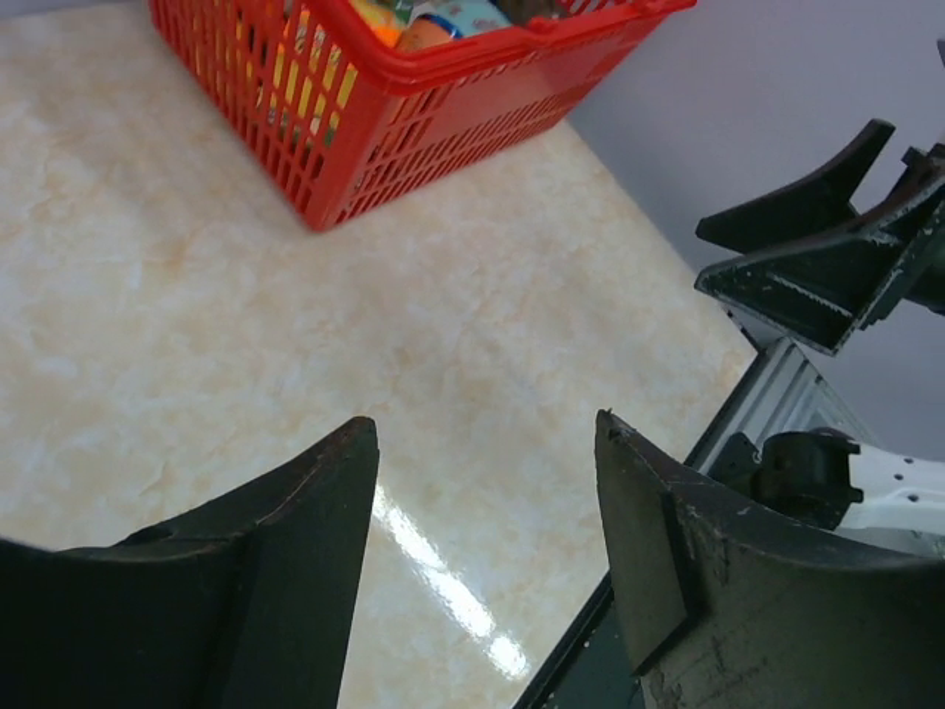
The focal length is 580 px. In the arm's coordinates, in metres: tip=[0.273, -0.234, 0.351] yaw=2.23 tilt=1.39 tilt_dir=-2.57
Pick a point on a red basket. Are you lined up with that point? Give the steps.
Red basket: at (445, 104)
Spot straight below the gripper: (289, 580)
Offset right in the image ≈ 0.035 m
Offset up in the image ≈ 0.311 m
Image right, in the arm's axes = (cos(yaw), sin(yaw)) = (cos(2.23), sin(2.23)) = (-0.612, 0.790)
Image up, in the arm's axes = (-sin(yaw), cos(yaw)) = (-0.790, -0.612)
Move = offset right * image right + offset up * image up = 0.035 * (-0.612, 0.790) + 0.311 * (-0.790, -0.612) = (-0.267, -0.163) m
Target = tip + move = (0.273, -0.234) + (-0.267, -0.163) = (0.006, -0.397) m
Distance to move = sqrt((-0.267)^2 + (-0.163)^2) = 0.313 m
Lined up (within 0.02 m)? 0.313 >= 0.02, so no
